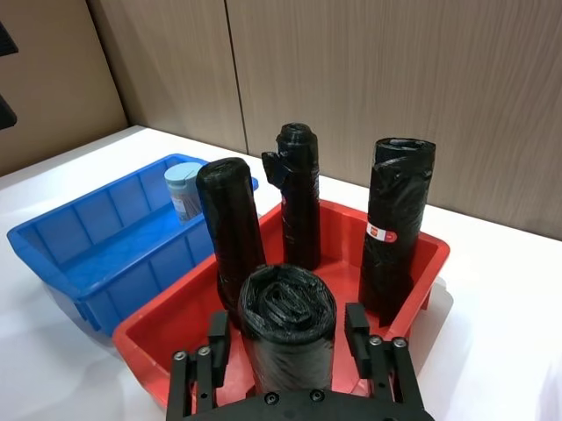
Looking at the shallow bright-blue rectangular plastic box at pixel [97, 241] and pixel [204, 262], what sits nearer the lens is pixel [204, 262].
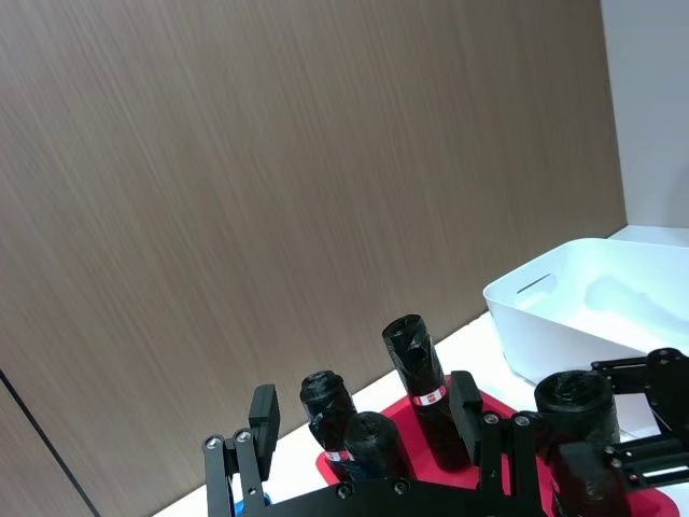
Looking at the taller white plastic box at pixel [571, 296] and pixel [75, 489], what sits nearer the lens is pixel [75, 489].
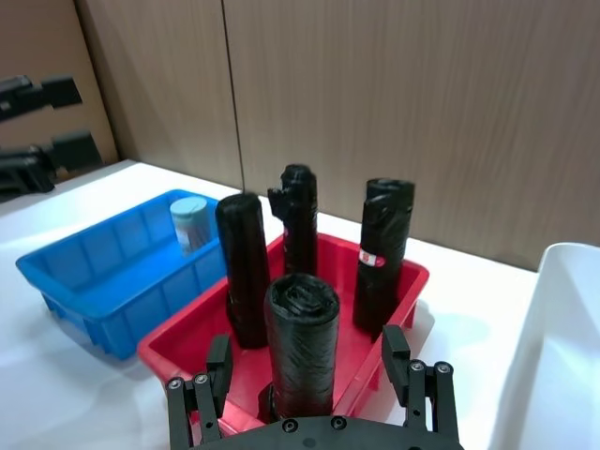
Looking at pixel [20, 46] and the jar at pixel [191, 223], what sits nearer the lens is the jar at pixel [191, 223].
